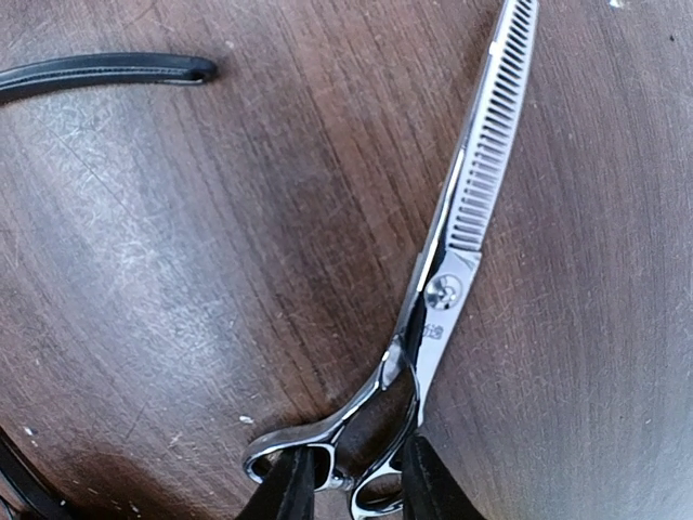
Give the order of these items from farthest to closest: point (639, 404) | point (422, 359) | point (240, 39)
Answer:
point (639, 404), point (422, 359), point (240, 39)

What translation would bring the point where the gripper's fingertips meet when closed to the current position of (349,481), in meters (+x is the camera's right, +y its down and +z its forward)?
(-0.002, 0.014, 0.006)

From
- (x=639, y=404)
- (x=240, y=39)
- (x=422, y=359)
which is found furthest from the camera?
(x=639, y=404)

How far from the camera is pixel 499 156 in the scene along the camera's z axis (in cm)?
7.5

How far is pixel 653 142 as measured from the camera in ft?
0.252

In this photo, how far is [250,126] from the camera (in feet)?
0.224

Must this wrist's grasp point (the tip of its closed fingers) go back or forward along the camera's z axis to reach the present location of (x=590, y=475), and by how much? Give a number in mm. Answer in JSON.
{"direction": "forward", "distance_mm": 26}

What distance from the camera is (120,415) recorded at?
0.086 meters

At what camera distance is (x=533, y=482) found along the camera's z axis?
0.112 meters

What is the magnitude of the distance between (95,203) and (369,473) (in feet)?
0.339

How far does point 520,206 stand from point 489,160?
13 millimetres

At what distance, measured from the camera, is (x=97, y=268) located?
7.3 centimetres

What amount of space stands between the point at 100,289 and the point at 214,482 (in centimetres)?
6.9

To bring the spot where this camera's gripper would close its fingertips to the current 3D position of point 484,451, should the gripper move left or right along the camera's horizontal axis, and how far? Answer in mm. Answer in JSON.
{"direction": "right", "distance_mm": 41}

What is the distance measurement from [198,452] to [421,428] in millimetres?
66

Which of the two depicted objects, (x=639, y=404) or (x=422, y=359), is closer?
(x=422, y=359)

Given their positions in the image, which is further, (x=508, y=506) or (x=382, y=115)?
(x=508, y=506)

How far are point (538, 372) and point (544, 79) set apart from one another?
79mm

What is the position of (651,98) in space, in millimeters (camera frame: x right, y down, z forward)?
(85, -45, 73)

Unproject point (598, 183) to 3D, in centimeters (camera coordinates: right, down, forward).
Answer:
(6.4, -1.9, 7.9)

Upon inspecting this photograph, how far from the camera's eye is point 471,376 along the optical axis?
91 millimetres

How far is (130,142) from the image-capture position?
66 mm

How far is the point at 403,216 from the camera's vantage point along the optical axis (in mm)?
77

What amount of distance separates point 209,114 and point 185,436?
3.35 inches

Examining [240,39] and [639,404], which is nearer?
[240,39]

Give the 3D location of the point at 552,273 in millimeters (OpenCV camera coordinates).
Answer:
(52, 4, 85)

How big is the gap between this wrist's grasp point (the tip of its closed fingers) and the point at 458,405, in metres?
0.031
